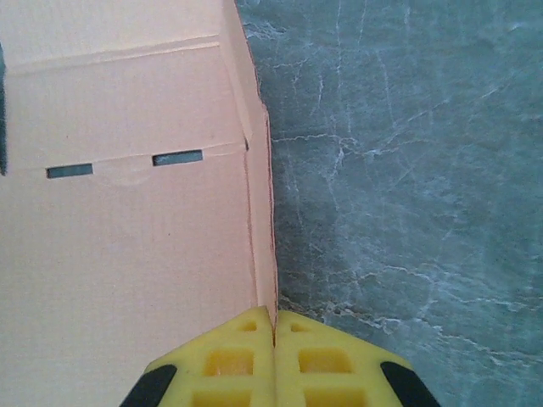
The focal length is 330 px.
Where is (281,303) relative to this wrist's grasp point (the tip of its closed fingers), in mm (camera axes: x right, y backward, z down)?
(2, -30, 3)

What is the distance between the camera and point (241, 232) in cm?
12.4

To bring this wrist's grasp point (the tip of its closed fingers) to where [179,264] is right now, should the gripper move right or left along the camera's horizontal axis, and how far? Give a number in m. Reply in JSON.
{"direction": "left", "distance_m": 0.036}

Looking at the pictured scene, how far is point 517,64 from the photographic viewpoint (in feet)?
0.406

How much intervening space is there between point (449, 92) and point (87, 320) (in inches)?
6.34

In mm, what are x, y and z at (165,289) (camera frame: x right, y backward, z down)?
(-41, -123, 33)

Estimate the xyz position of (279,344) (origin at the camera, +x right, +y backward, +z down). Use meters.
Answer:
(0.001, -0.071, 0.031)

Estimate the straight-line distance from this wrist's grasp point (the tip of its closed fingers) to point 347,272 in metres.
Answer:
0.040

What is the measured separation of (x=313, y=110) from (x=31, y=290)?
12.8 centimetres

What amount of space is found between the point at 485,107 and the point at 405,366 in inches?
4.16

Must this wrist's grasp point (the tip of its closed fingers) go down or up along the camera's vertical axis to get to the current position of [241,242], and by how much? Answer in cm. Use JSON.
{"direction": "up", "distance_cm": 2.0}

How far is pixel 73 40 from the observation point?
132 millimetres

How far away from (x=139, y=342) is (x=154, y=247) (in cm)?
3.5

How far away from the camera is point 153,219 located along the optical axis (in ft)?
0.411

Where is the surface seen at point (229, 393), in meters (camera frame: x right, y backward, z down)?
(-0.008, -0.059, 0.034)

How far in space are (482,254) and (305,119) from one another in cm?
8.2

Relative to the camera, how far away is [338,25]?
130 mm

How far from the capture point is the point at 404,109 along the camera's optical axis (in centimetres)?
12.6

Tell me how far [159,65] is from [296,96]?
55mm

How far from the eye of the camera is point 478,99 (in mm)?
124

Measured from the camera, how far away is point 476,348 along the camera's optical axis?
0.383ft

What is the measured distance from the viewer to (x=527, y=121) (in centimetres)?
12.2
